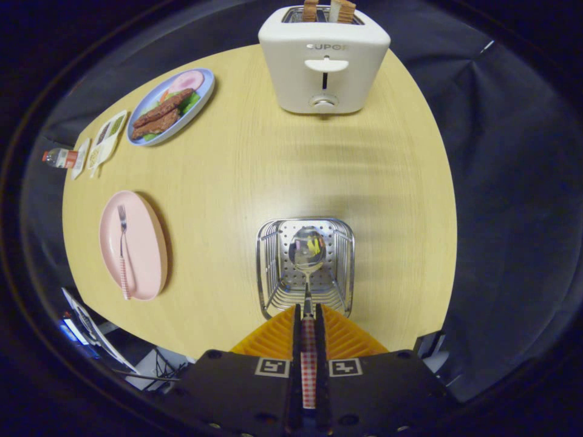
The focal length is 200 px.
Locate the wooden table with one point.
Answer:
(262, 164)

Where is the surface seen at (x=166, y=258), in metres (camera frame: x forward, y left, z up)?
(0.254, 0.198, -0.068)

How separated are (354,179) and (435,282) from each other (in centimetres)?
21.4

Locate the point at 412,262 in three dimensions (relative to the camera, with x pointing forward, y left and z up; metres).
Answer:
(0.223, -0.163, -0.069)

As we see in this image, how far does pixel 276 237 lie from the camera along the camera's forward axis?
237 mm

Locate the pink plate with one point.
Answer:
(146,243)

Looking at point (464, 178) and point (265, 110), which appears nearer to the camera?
point (265, 110)

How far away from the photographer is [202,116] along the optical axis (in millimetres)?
267

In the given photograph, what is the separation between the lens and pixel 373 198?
0.772ft

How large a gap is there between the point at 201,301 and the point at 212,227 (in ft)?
0.461

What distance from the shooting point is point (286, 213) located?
24.9 cm

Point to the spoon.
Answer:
[306, 255]

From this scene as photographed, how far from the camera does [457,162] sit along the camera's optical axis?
17.91 inches

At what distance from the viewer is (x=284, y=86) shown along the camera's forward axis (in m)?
0.177

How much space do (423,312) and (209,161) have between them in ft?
1.390

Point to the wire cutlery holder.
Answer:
[268, 267]

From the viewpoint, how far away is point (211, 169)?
0.265 meters

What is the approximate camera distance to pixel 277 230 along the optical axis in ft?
0.782

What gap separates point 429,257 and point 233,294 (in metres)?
0.288

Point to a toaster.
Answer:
[323, 64]

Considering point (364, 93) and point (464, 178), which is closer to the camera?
point (364, 93)

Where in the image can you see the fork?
(122,252)

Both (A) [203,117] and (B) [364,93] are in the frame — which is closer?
(B) [364,93]
